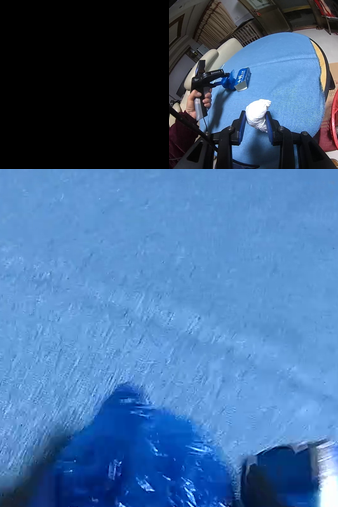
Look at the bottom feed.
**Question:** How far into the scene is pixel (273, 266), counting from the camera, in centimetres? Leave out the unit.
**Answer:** 24.6

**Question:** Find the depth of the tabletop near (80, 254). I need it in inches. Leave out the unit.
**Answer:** 8.3

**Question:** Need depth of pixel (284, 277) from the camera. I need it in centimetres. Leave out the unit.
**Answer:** 24.2

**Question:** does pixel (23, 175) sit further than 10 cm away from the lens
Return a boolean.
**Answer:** true

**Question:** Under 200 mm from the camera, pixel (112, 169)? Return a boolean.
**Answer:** false

